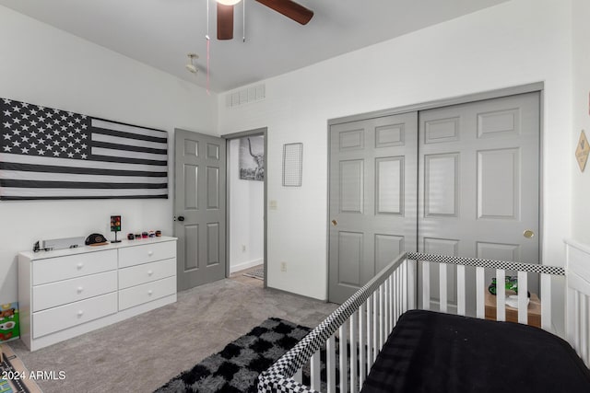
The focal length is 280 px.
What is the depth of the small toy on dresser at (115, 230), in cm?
279.3
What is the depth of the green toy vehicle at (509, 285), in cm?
195.8
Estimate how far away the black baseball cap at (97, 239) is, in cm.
262.9
